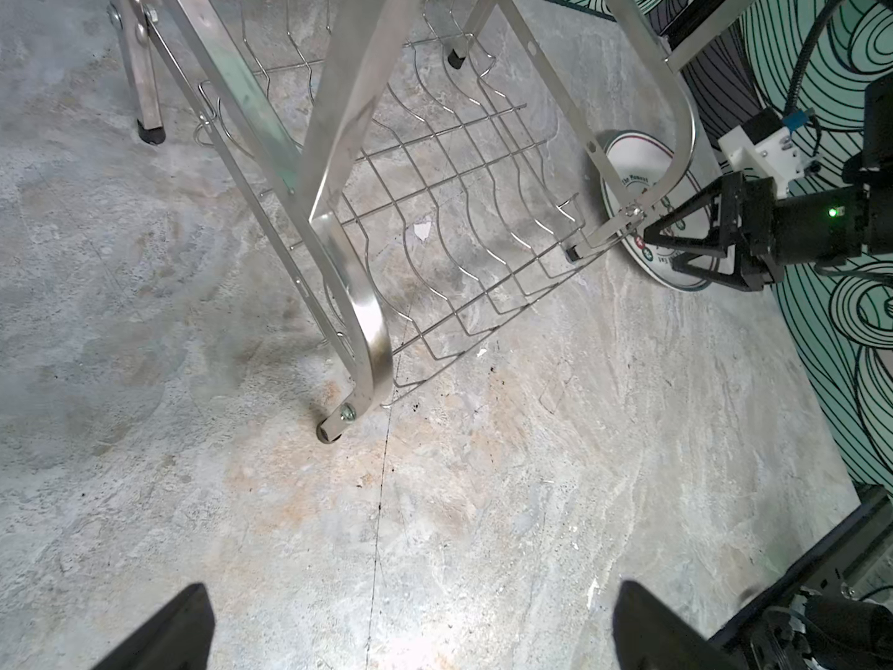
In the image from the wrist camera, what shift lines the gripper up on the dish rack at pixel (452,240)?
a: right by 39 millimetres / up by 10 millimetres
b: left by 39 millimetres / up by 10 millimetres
a
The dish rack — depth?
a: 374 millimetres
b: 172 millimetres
a
